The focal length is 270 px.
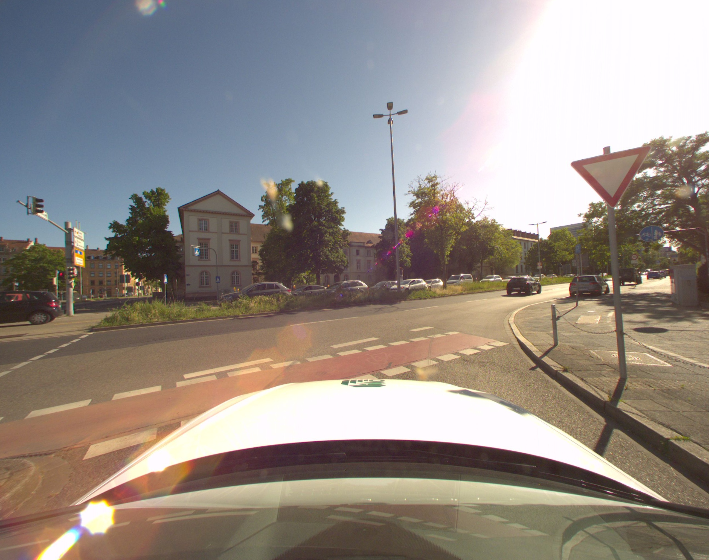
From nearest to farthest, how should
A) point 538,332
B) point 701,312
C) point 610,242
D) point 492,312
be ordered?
point 538,332, point 701,312, point 492,312, point 610,242

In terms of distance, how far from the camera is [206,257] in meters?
42.5

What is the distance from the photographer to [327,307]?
14833mm

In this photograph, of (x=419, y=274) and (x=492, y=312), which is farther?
(x=419, y=274)

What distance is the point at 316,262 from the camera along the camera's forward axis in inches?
1560

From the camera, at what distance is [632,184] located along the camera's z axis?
11.7 ft

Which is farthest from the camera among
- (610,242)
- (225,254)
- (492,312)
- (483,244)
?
(483,244)

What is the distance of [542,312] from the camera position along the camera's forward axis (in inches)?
437

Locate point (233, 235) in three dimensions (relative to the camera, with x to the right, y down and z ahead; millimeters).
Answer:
(-19045, -6383, 40099)

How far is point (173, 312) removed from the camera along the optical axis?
35.9 feet

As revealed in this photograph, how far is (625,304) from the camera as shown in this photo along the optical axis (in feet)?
39.6

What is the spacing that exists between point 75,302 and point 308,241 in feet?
84.3

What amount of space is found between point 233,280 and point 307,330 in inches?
1418

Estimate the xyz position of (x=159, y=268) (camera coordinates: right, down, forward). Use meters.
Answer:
(-26.05, -1.28, 34.63)

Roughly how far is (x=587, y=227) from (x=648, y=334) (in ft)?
72.6

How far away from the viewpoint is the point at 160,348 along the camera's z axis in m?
6.39

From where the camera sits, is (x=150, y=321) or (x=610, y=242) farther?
(x=610, y=242)

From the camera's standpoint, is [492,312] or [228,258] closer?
[492,312]

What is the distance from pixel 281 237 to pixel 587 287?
119 feet

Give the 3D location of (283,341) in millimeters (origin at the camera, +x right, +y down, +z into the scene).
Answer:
(-1951, 1613, 6846)

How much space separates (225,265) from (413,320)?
36.6 metres

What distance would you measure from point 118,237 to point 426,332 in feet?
148

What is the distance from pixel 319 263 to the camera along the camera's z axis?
3713cm
